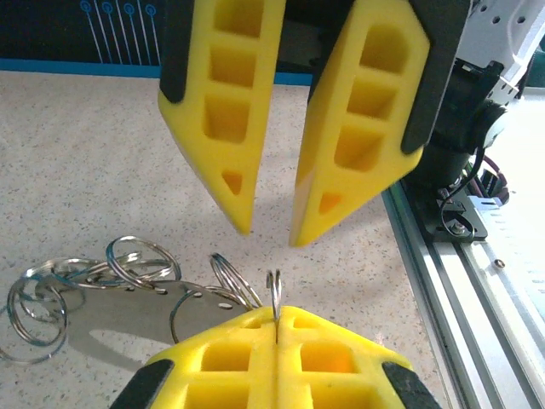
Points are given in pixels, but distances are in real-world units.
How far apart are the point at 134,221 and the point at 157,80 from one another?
1.080 ft

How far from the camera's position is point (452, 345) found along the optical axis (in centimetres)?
27.3

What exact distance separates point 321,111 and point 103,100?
529 mm

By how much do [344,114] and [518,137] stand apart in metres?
0.571

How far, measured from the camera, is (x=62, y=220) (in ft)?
1.133

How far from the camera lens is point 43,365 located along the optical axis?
9.71 inches

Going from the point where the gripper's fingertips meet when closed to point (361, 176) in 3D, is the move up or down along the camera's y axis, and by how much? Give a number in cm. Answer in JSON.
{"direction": "up", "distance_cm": 4.1}

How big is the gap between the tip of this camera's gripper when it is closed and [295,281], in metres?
0.221

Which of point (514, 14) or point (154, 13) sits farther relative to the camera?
point (154, 13)

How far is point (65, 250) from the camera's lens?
0.319 metres

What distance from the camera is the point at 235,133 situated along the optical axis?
8.5cm

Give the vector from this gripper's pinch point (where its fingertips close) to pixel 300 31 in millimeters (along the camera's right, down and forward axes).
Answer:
(8, -95, 23)

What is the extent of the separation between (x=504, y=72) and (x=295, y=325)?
0.320 metres

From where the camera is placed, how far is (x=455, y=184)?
0.390 m

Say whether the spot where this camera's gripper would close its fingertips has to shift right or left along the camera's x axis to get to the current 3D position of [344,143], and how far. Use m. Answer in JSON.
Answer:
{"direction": "right", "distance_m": 0.017}

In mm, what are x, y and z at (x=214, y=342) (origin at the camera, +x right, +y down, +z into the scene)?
(-12, 30, 71)

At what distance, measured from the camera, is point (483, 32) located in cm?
29.4

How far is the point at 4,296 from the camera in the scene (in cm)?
28.3

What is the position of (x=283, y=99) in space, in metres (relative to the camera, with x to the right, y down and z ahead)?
(0.018, -0.173, 0.549)

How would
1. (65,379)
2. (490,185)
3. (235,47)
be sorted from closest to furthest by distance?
(235,47), (65,379), (490,185)

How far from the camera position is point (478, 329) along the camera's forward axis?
285mm

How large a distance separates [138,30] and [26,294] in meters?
0.494

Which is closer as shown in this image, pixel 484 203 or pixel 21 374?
pixel 21 374

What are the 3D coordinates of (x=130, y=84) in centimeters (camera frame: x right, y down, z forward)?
(-24.1, -20.3, 56.0)

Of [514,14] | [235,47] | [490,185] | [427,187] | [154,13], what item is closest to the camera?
[235,47]

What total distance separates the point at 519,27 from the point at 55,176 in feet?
1.621

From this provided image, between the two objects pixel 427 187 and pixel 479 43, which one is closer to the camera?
pixel 479 43
